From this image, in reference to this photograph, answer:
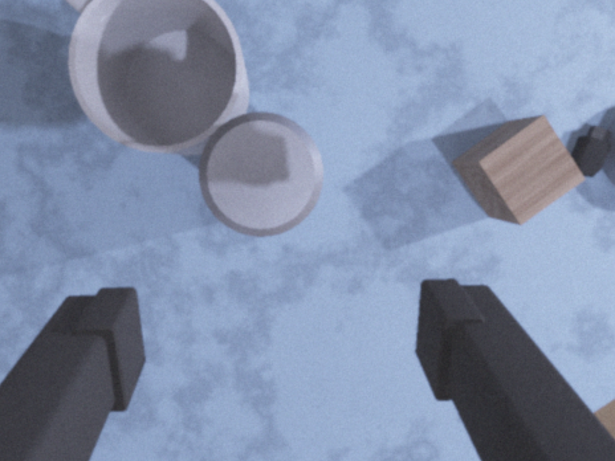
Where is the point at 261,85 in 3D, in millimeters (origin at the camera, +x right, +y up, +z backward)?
(-30, 94, -351)

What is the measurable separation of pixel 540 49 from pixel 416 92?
8.7cm

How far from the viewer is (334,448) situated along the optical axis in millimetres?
386

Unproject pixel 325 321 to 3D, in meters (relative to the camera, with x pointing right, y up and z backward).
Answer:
(0.012, -0.063, -0.374)

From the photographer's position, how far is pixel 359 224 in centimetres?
36.7

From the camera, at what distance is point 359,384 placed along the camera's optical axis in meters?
0.381

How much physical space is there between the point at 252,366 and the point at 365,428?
93 millimetres

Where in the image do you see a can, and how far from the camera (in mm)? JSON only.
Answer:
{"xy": [260, 174], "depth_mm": 225}

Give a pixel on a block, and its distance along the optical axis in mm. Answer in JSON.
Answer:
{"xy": [518, 170], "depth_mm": 323}

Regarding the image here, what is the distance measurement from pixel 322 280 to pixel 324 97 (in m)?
0.122

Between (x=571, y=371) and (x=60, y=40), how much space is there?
41.4cm

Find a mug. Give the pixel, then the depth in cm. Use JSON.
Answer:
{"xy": [157, 68], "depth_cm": 34.0}

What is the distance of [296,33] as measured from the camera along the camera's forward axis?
34.8 cm

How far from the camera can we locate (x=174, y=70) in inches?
13.44

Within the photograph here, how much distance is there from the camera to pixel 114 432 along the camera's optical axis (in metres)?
0.372

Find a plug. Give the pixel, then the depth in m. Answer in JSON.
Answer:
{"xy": [591, 150], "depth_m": 0.358}

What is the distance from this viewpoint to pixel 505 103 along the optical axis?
365 millimetres

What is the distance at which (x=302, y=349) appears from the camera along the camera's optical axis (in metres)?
0.375
